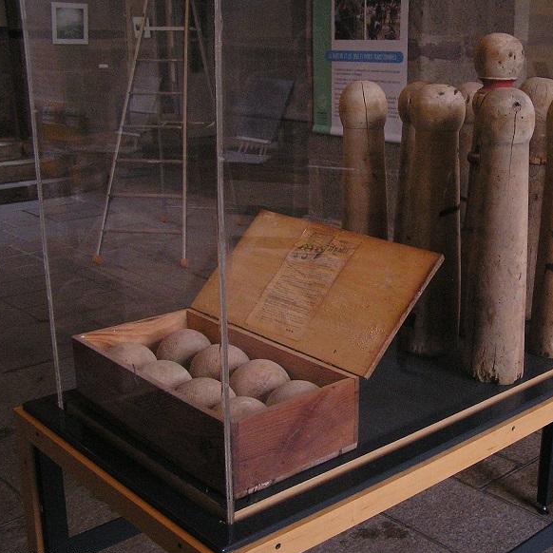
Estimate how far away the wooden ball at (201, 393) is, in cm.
86.7
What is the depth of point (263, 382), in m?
0.958
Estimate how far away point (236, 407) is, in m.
0.865
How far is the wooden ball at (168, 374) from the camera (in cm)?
94.6
